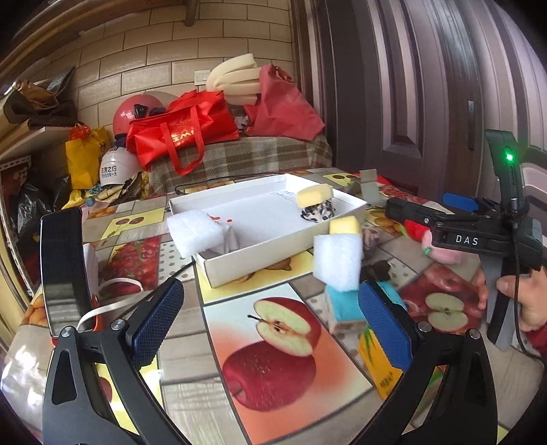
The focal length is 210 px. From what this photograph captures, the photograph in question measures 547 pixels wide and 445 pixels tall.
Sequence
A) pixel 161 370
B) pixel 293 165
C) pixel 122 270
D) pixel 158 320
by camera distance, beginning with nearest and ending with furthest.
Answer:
pixel 158 320
pixel 161 370
pixel 122 270
pixel 293 165

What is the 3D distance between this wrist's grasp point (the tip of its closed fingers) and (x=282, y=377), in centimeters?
8.8

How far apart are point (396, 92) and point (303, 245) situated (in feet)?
2.67

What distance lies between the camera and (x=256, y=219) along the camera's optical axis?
1.264 feet

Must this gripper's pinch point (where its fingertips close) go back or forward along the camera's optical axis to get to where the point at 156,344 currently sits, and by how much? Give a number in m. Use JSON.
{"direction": "back", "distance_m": 0.060}

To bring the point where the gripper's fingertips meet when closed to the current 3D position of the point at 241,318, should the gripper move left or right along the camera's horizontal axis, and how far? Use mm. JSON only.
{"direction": "left", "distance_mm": 29}

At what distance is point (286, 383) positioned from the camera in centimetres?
13.0

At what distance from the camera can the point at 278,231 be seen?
1.131ft

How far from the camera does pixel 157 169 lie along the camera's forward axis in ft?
2.14

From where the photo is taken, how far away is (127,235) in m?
0.36

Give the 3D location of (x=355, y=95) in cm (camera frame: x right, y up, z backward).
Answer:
(38.2, 58.2, -77.2)

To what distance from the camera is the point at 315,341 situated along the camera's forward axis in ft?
0.54

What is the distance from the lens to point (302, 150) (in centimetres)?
77.6

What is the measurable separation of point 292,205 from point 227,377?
13.87 inches

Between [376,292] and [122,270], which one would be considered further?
[122,270]

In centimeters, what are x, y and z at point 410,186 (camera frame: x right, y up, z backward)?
(56.4, 15.4, -70.7)

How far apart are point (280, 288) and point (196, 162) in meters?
0.56

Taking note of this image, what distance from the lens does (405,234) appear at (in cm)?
32.3

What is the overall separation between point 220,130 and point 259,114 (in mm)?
167

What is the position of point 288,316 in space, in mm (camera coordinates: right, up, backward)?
(17, -91, -195)

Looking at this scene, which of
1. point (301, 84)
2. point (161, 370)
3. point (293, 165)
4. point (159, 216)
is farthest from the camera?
point (301, 84)

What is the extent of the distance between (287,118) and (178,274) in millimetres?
677

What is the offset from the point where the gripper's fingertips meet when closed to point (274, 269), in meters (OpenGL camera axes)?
(0.004, -0.022, -0.130)

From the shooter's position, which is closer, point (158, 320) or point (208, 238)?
point (158, 320)

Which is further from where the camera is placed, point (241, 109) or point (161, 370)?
point (241, 109)

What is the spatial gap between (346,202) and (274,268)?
216mm

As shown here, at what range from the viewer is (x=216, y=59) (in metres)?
0.81
